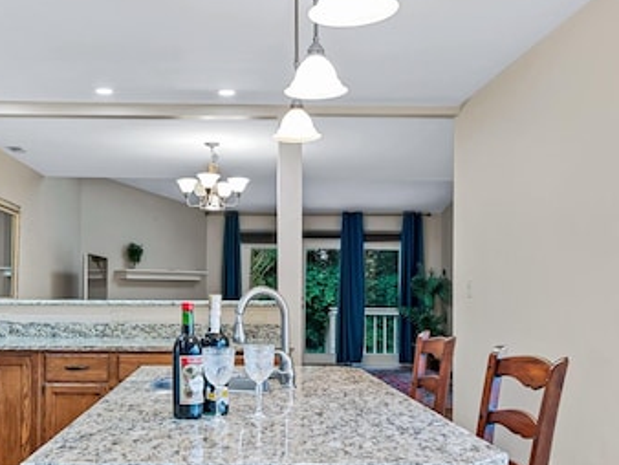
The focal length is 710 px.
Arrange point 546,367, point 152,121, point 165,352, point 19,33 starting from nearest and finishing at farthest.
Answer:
point 546,367 < point 19,33 < point 165,352 < point 152,121

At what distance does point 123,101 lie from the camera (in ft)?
14.9

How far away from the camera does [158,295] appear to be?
9.30 m

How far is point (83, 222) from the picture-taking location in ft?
27.9

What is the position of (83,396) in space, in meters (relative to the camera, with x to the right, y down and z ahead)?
(-1.27, 0.92, 3.86)

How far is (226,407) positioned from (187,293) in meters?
7.79

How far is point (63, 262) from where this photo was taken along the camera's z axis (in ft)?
25.3

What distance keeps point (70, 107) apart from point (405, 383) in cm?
525

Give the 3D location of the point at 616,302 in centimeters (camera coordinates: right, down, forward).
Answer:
(114, 27, 278)

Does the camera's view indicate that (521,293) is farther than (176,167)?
No

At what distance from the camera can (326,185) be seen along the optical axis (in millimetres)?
7981

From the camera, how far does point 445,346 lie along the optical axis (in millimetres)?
2529

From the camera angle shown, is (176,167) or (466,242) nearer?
(466,242)

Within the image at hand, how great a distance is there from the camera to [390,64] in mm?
3853

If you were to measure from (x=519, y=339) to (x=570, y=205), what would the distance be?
2.65 ft

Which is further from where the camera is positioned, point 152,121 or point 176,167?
point 176,167

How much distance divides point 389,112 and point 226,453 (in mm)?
3695

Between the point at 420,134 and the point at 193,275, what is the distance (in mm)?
4792

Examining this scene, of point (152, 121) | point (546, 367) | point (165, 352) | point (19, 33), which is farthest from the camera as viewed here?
point (152, 121)

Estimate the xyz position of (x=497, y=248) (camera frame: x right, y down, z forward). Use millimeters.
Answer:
(1010, 94, 4015)

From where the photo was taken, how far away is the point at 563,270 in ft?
10.6

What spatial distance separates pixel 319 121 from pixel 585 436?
2.74 m

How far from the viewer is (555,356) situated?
3268mm
